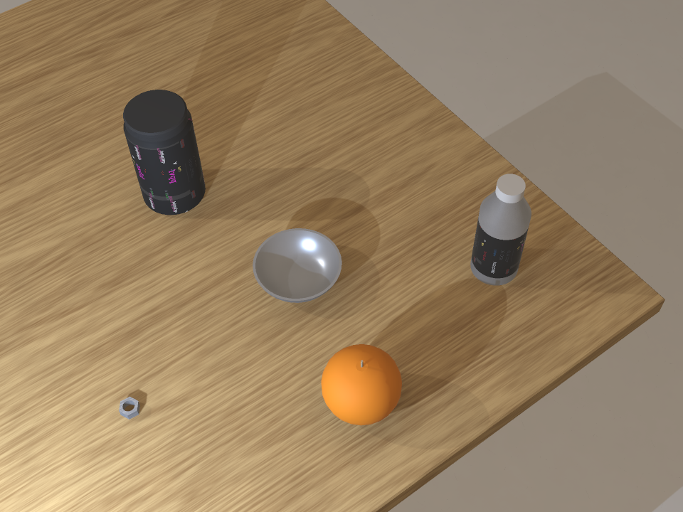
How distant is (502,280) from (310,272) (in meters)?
0.224

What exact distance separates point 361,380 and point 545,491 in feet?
2.633

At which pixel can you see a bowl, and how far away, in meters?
(297, 265), 1.105 meters

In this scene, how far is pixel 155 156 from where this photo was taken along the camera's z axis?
3.489 ft

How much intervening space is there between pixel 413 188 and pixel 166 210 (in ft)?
1.010

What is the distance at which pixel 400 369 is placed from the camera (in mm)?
1027

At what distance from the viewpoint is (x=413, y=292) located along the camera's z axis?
108.6 centimetres

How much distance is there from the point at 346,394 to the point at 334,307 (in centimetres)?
16.1

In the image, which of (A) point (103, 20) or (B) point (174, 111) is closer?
(B) point (174, 111)

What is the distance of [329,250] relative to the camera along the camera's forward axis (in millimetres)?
1096

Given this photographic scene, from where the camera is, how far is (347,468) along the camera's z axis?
0.960 m

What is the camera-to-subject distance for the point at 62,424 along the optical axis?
0.993 m

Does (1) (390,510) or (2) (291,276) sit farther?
(1) (390,510)

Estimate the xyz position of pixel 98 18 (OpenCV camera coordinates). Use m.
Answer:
(-0.357, -0.349, 1.375)

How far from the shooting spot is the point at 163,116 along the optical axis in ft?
3.455

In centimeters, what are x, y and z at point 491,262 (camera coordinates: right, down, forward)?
(16.9, 0.8, 105.7)

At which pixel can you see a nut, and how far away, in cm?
(126, 403), 100.1 cm

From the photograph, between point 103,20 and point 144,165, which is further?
point 103,20

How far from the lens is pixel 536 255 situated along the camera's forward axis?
111.5 centimetres
